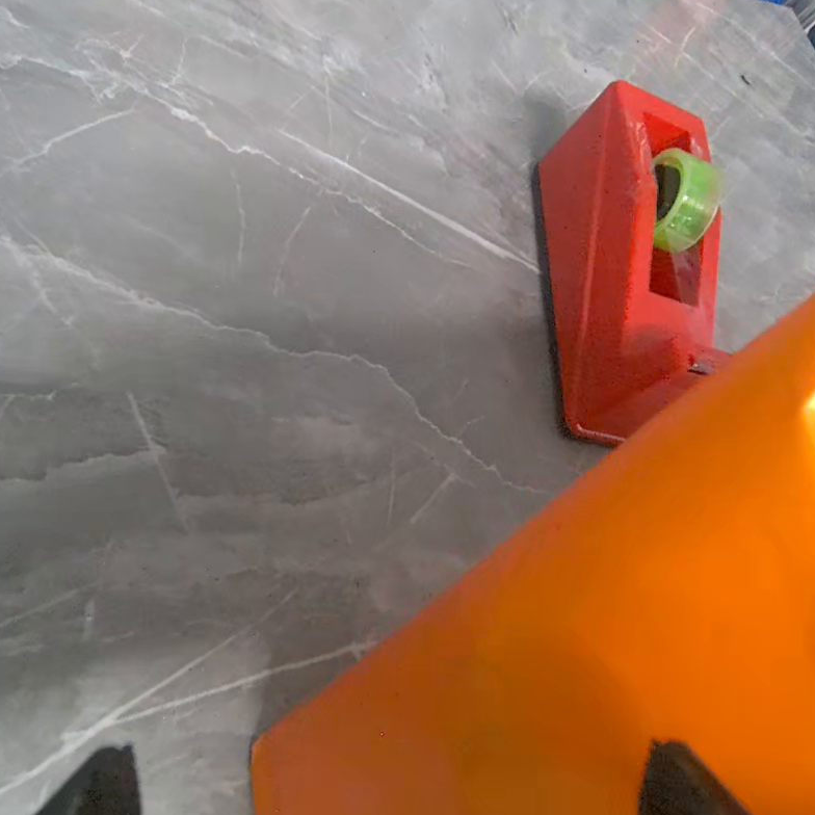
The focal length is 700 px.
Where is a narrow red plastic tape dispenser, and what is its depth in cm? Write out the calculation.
Location: (611, 273)
Edge pixels: (541, 268), (719, 254)
Size in pixels = sqrt((719 - 541)^2 + (268 - 254)^2) = 179 px
Real size ≈ 8.2 cm
Distance from the camera = focal length * real size / size in pixels = 700 * 8.2 / 179 = 32.1 cm
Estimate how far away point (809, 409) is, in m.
0.088
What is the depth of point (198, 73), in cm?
31.1
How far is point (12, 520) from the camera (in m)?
0.212
